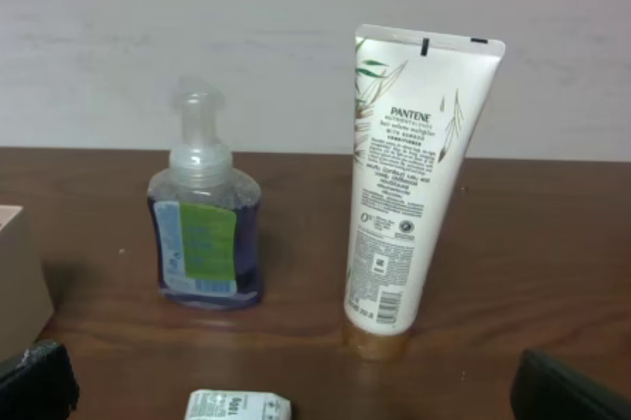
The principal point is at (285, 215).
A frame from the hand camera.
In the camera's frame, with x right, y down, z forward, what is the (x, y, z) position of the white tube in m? (0.068, -0.072, 0.227)
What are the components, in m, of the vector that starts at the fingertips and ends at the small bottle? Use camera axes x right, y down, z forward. (-0.054, -0.049, 0.206)
